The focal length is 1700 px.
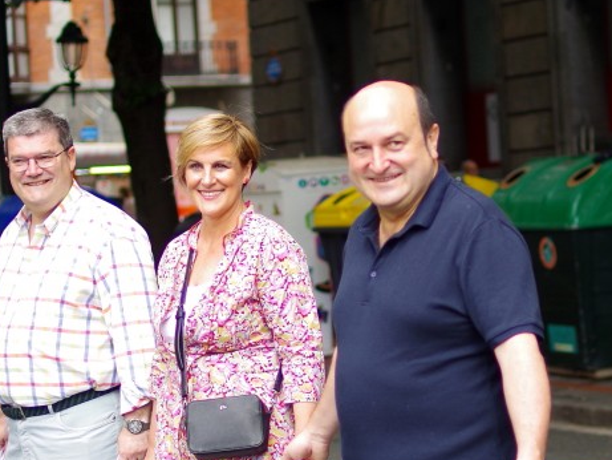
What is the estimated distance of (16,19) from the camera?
2047 inches

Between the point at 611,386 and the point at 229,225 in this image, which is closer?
the point at 229,225

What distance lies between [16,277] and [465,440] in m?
2.04

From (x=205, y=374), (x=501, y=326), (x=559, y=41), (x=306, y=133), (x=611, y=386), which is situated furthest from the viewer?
(x=306, y=133)

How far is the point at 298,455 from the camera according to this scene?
176 inches

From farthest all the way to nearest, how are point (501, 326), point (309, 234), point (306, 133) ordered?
point (306, 133)
point (309, 234)
point (501, 326)

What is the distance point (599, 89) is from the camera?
2400cm

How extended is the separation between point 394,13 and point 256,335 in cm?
2291

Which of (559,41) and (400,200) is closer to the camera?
(400,200)

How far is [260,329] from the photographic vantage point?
187 inches

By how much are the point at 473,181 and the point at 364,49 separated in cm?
1405

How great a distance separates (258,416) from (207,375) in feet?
0.66

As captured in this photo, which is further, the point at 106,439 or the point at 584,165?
the point at 584,165

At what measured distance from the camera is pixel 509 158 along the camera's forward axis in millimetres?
25017

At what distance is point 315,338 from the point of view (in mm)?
4760

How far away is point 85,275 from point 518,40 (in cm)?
1989

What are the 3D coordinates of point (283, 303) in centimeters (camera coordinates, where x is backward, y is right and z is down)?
(-472, -6, 20)

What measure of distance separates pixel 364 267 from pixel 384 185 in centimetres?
24

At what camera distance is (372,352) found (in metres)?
3.95

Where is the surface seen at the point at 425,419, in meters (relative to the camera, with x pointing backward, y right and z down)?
(-3.87, 0.27, 0.43)

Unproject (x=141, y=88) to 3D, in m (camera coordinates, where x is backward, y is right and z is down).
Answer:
(-17.05, -1.64, -1.41)

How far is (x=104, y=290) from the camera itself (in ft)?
17.4

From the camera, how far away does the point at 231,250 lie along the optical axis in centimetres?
478
